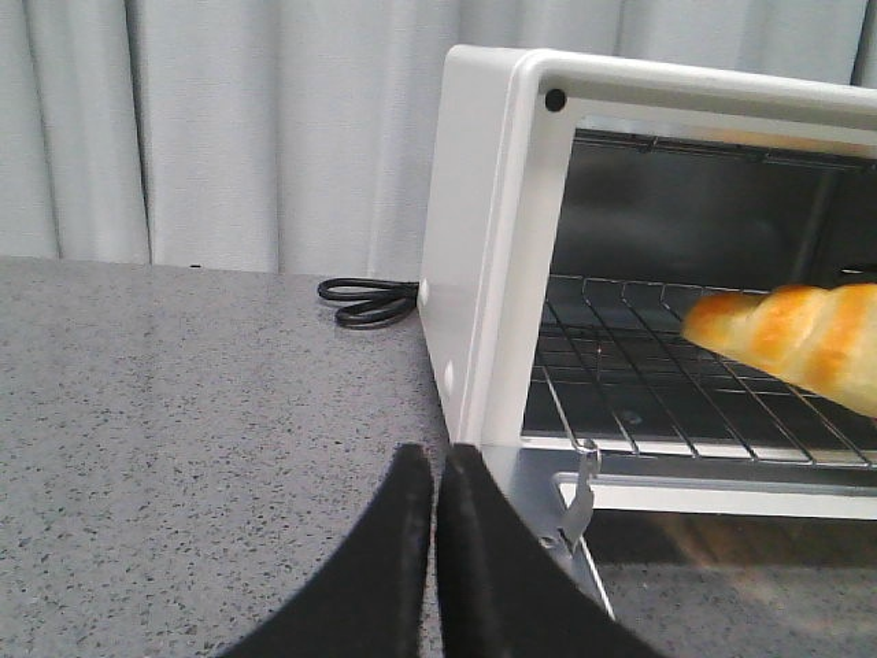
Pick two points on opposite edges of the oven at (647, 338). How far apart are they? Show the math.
Actual span ≈ 16.8 cm
Edges: (647, 62), (647, 513)
Apparent span = 513 - 62 = 451 px
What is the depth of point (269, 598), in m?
0.259
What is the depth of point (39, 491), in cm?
30.2
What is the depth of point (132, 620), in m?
0.243
